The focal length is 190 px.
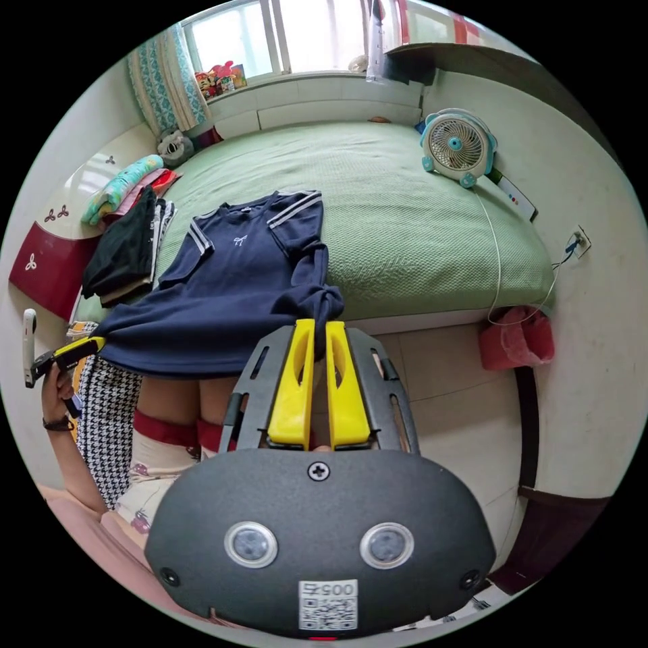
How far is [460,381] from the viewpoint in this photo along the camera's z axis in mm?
765

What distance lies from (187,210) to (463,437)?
1586mm

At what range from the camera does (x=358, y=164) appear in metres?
0.565

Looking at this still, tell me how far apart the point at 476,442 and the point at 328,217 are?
1145 millimetres

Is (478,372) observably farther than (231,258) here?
Yes

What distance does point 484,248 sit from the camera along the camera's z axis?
391 mm

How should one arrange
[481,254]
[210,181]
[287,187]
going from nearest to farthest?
[481,254] → [287,187] → [210,181]

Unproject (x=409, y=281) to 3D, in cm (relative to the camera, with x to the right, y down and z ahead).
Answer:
(19.6, -11.2, 40.6)

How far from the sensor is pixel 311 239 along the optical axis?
0.405m

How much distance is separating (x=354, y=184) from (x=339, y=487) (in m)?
0.695

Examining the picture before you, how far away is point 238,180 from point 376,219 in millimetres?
620

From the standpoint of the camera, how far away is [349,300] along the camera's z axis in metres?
0.426

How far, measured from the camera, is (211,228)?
0.488 m

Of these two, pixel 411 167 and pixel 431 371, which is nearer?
pixel 411 167

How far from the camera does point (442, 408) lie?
2.407 feet

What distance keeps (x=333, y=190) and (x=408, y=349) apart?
72.8 centimetres

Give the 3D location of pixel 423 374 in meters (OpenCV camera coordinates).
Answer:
(0.457, 0.212, 0.794)

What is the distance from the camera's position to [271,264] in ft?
1.374

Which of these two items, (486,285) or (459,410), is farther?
(459,410)

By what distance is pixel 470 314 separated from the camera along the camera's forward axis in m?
0.572

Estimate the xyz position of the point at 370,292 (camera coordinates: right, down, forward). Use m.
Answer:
(0.103, -0.083, 0.415)

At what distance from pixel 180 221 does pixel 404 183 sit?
0.845 m

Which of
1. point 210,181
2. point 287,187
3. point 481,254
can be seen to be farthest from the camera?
point 210,181
